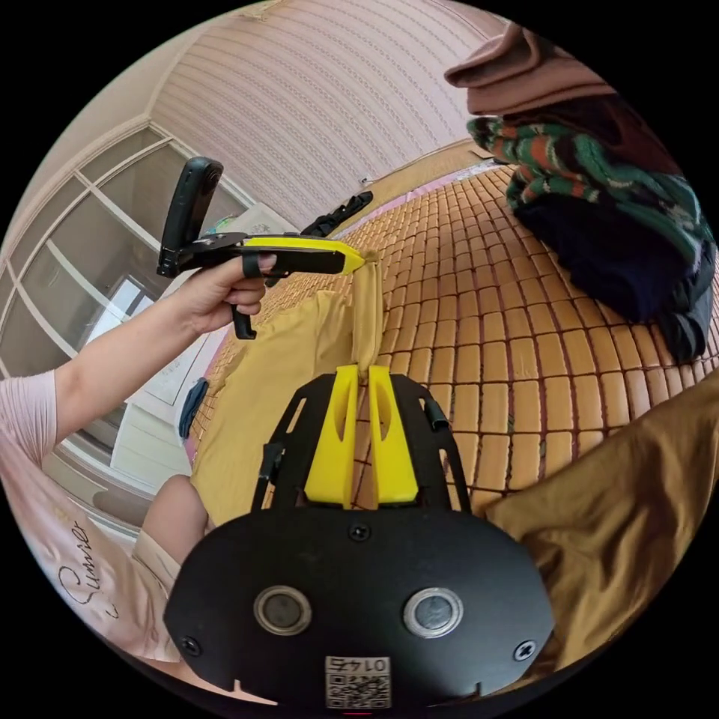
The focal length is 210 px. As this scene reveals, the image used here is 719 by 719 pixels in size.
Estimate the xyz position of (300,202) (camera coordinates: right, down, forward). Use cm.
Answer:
(-57.4, -156.3, 159.5)

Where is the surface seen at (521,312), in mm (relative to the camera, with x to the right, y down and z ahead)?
(168, -57, 179)

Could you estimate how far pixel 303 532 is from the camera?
0.043 m

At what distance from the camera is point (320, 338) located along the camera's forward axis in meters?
0.402

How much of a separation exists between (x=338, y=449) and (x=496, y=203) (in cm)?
49.9

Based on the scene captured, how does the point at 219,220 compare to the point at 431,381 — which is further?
the point at 219,220

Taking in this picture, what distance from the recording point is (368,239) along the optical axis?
55.4cm

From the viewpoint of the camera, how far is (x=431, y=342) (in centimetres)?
23.5

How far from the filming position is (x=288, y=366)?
431 mm

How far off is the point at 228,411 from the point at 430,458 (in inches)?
24.43

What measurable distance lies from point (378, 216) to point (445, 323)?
24.99 inches

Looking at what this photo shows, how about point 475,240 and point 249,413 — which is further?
point 249,413

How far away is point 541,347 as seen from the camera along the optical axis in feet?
0.496

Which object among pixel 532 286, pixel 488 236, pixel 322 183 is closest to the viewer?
pixel 532 286

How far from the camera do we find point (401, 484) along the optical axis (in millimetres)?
61

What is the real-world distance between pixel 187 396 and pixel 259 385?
765mm

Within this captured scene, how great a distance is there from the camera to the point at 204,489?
1.368ft

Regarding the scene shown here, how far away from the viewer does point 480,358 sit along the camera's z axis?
18.8 cm

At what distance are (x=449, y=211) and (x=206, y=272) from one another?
48.4 cm

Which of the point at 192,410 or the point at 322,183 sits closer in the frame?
the point at 192,410

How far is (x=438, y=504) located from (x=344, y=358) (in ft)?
0.911

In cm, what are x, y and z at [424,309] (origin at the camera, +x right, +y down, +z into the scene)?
(8.5, -7.8, 27.0)

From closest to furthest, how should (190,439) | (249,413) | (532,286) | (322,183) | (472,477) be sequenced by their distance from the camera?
(472,477) < (532,286) < (249,413) < (190,439) < (322,183)
